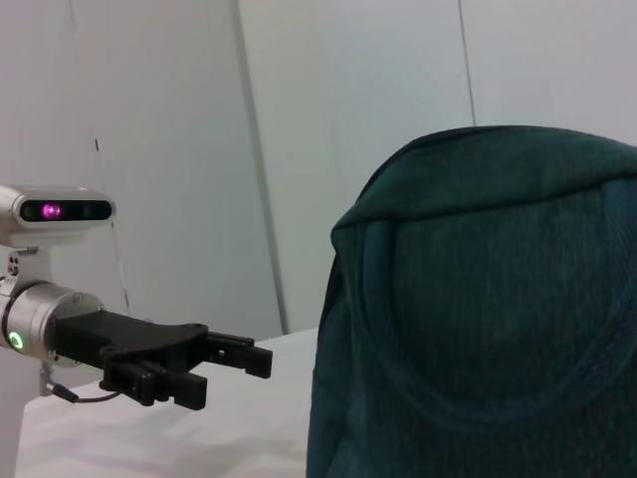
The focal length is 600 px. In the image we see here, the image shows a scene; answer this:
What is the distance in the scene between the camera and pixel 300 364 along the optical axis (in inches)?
26.90

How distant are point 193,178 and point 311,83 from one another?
0.456m

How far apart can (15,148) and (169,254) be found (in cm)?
40.8

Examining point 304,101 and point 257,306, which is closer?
point 304,101

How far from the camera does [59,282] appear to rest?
4.592 ft

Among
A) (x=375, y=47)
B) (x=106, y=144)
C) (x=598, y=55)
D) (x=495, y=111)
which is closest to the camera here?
(x=598, y=55)

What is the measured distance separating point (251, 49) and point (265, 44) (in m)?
0.100

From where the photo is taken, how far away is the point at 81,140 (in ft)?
4.564

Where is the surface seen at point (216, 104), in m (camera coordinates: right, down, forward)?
(-0.262, -0.329, 1.454)

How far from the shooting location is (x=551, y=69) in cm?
64.7

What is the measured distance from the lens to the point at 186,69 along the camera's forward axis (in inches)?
56.44

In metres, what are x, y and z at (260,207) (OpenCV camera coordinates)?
(-0.162, -0.083, 1.495)

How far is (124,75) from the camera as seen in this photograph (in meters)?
1.404

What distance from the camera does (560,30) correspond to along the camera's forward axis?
62.8 cm

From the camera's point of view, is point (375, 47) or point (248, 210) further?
point (248, 210)

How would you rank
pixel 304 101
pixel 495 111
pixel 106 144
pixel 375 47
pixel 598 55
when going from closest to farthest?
1. pixel 598 55
2. pixel 495 111
3. pixel 375 47
4. pixel 304 101
5. pixel 106 144

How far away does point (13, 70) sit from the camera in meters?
1.345

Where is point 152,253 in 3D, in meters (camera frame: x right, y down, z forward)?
(-0.414, 0.030, 1.449)

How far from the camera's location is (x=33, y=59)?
135.5cm

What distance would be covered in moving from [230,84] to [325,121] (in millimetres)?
443

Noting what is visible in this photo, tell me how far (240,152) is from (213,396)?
942 millimetres

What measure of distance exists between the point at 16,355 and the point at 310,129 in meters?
0.833

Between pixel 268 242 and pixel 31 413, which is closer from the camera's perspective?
pixel 31 413
